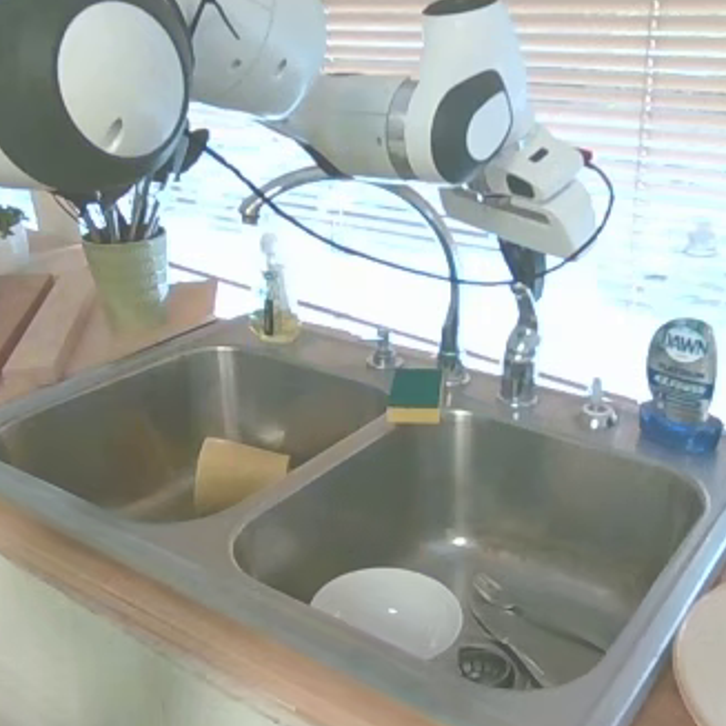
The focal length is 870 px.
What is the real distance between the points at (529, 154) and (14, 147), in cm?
53.1
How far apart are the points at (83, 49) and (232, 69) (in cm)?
15.9
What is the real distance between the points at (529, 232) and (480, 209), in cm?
7.1
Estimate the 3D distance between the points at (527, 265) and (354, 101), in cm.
27.3
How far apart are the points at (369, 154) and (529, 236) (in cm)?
20.3
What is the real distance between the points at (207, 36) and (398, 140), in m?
0.258
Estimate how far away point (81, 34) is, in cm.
37.7
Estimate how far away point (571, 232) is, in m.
0.832
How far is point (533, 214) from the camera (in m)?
0.857
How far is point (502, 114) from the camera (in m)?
0.754
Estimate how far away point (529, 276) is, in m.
0.947
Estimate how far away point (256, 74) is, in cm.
53.9
